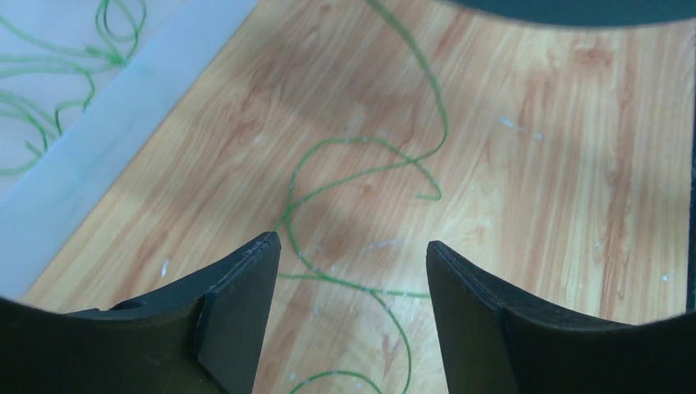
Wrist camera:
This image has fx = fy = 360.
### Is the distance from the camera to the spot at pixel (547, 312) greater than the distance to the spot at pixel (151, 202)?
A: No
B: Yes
A

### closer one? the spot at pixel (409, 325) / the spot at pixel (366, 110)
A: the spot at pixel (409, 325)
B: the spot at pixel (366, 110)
A

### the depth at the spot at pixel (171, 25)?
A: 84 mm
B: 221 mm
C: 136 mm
B

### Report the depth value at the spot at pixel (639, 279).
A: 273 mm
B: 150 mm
A

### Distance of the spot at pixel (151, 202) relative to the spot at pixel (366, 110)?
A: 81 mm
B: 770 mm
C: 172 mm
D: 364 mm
C

